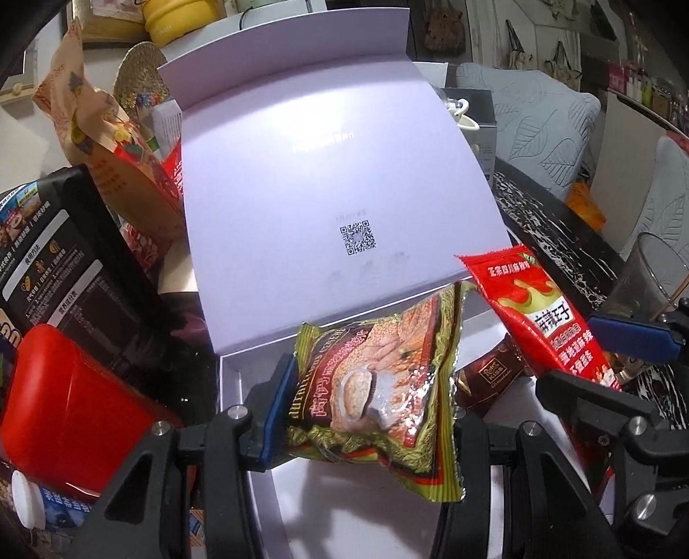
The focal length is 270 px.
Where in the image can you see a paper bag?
[105,150]

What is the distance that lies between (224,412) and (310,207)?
0.132 metres

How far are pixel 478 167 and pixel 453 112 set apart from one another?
2.94 inches

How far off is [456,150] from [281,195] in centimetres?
13.6

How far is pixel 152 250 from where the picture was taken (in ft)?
0.824

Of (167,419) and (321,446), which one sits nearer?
(321,446)

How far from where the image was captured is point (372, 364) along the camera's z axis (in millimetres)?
80

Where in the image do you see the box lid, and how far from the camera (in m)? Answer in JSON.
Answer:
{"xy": [327, 181], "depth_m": 0.170}

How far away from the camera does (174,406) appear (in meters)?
0.192

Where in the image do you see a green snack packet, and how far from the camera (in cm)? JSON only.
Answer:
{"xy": [380, 389], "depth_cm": 6.9}

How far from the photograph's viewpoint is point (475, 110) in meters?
0.256

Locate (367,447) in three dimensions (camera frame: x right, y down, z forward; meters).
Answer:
(0.007, 0.049, 0.067)

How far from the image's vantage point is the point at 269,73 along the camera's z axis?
18.2 cm

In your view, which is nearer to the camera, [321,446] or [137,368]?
[321,446]

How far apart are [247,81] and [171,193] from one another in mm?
121

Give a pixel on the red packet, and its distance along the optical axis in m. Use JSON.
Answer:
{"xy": [550, 320], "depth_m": 0.090}

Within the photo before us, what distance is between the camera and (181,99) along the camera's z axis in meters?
0.167

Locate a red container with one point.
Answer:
(70, 411)

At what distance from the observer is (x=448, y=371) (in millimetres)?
64

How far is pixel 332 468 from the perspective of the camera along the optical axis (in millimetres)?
145

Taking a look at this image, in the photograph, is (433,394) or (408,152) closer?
(433,394)

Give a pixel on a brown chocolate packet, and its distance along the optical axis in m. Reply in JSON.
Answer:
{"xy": [489, 376], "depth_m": 0.162}

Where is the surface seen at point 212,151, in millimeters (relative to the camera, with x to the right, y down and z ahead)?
(-102, -100, 172)
